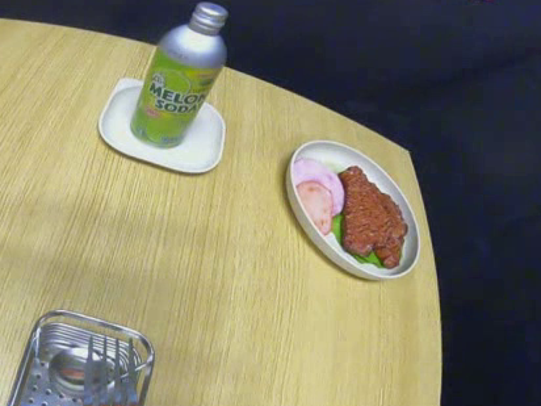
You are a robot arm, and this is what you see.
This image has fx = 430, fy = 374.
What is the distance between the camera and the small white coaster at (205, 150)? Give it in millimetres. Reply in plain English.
The z-distance from the camera to the small white coaster at (205, 150) is 463 mm.
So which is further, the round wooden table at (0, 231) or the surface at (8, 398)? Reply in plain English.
Between the round wooden table at (0, 231) and the surface at (8, 398), the object deeper in the scene is the round wooden table at (0, 231).
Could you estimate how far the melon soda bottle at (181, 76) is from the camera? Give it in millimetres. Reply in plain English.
Judging by eye, the melon soda bottle at (181, 76) is 352 mm from the camera.
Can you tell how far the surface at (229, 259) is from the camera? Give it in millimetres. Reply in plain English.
The surface at (229, 259) lies at roughly 395 mm from the camera.
